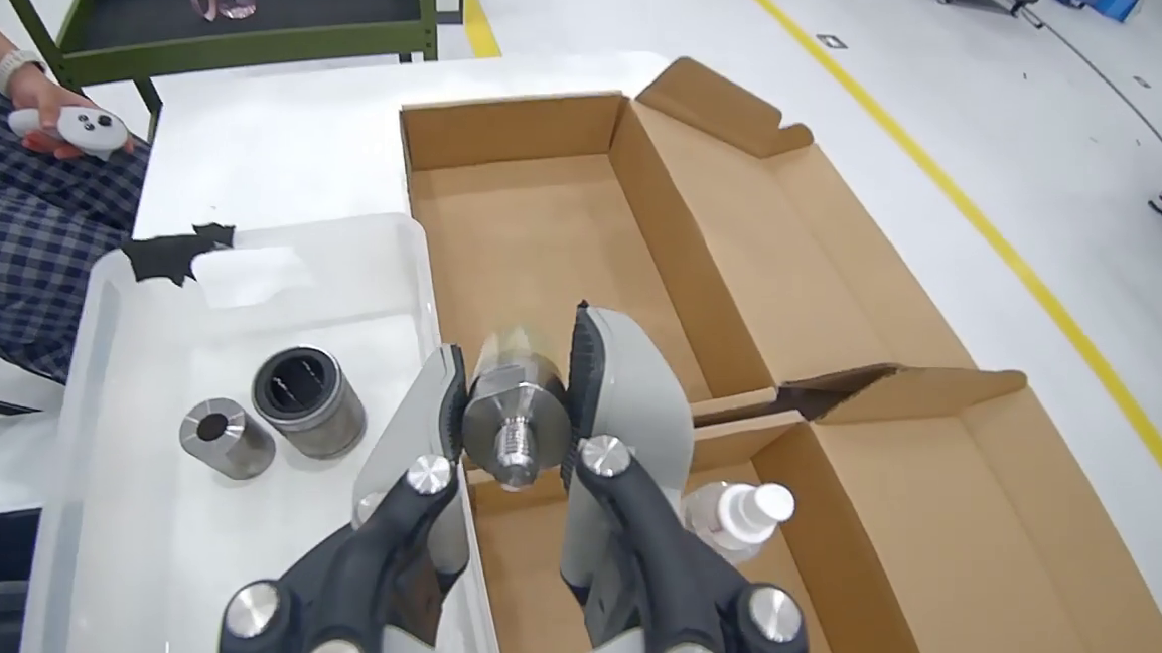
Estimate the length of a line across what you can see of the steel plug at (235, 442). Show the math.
Physical size ≈ 5.9 cm
Opposite edges: (189, 412), (269, 464)
Size in pixels = sqrt((269 - 189)^2 + (464 - 412)^2) = 95 px
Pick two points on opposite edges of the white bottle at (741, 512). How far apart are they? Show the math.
Physical size ≈ 3.4 cm
Opposite edges: (711, 483), (769, 538)
Size in pixels = sqrt((769 - 711)^2 + (538 - 483)^2) = 80 px
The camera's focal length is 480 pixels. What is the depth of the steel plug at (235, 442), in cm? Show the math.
Depth = focal length * physical size / size in pixels = 480 * 5.9 / 95 = 29.8 cm
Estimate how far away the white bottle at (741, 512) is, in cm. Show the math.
Depth = focal length * physical size / size in pixels = 480 * 3.4 / 80 = 20.4 cm
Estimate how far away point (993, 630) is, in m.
0.26
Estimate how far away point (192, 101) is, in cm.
51.0
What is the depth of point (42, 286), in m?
0.49
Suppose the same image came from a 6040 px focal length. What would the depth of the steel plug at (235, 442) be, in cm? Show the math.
Depth = focal length * physical size / size in pixels = 6040 * 5.9 / 95 = 375.1 cm
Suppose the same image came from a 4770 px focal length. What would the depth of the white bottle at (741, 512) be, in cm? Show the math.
Depth = focal length * physical size / size in pixels = 4770 * 3.4 / 80 = 202.7 cm
